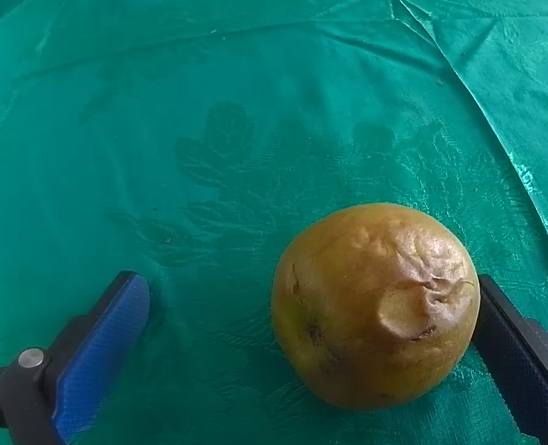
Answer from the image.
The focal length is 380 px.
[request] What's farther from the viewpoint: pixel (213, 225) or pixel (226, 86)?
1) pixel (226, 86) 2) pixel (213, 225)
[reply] 1)
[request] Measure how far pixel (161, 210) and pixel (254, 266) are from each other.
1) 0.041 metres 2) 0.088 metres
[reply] 1)
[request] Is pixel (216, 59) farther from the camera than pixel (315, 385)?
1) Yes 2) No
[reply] 1)
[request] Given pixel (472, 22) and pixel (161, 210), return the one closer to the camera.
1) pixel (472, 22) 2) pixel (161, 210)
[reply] 2)
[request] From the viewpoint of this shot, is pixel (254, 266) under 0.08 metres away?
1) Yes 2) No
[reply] 2)
